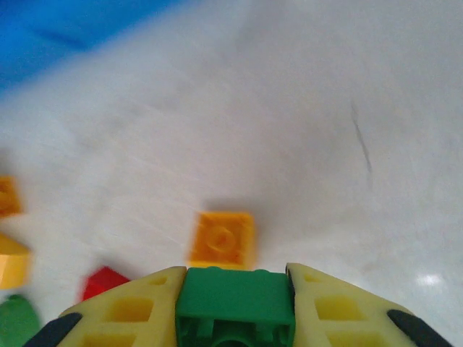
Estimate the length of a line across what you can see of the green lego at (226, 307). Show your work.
Real size ≈ 2.7 cm
Endpoints: (176, 307), (293, 307)
Size in pixels = 293 - 176 = 117 px
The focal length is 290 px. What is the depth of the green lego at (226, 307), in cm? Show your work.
Depth = focal length × real size / size in pixels = 290 × 2.7 / 117 = 6.7 cm
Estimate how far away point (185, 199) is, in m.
0.179
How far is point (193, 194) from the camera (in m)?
0.176
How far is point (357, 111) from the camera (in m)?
0.144
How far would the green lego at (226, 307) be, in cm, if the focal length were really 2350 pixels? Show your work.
Depth = focal length × real size / size in pixels = 2350 × 2.7 / 117 = 54.2 cm
